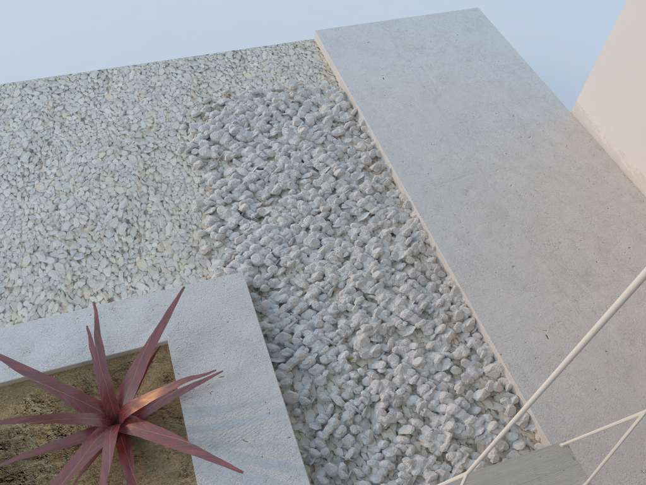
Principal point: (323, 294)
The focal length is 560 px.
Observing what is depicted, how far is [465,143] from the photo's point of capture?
2762mm

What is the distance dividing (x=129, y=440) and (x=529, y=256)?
5.68 ft

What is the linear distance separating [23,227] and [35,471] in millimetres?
1133

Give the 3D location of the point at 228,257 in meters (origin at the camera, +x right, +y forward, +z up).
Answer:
(-0.40, 2.35, 0.16)

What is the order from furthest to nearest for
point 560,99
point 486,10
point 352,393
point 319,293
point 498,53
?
1. point 486,10
2. point 560,99
3. point 498,53
4. point 319,293
5. point 352,393

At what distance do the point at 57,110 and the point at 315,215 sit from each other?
1.47 metres

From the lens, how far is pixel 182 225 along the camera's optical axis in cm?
244

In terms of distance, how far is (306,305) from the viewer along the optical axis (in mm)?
2198

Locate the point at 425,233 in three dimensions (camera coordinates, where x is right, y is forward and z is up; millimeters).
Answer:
(448, 2435, 267)

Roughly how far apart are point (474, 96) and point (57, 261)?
222cm

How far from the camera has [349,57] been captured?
3.12m

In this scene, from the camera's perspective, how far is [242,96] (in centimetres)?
292

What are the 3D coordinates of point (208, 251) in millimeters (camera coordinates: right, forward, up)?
(-482, 2344, 186)

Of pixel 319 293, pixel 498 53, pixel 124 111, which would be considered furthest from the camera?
pixel 498 53

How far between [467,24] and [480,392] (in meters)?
2.42

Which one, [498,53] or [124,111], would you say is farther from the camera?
[498,53]

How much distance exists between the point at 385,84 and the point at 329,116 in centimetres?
41

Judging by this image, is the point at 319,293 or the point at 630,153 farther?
the point at 630,153

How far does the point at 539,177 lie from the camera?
8.70ft

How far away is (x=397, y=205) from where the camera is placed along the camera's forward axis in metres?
2.57

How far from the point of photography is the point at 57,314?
2.16 m

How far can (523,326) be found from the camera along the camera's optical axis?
2.17 metres

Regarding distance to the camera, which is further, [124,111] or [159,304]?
[124,111]
